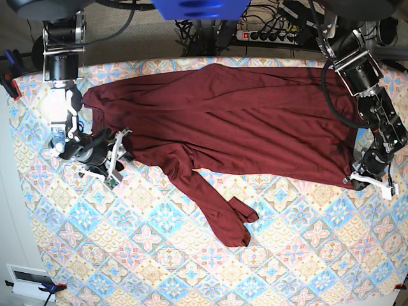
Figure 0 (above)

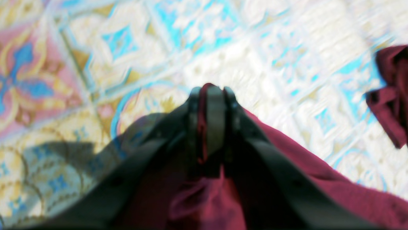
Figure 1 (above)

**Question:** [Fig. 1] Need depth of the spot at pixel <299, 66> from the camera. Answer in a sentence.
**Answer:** The depth is 25.9 centimetres.

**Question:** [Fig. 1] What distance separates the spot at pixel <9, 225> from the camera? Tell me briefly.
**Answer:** Somewhere near 15.6 centimetres.

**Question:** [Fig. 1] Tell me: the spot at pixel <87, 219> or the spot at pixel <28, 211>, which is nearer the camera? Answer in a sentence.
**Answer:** It's the spot at pixel <87, 219>.

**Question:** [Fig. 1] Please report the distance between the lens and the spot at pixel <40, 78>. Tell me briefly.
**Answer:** Around 17.8 centimetres.

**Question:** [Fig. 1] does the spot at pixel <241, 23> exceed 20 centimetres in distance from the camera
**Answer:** Yep

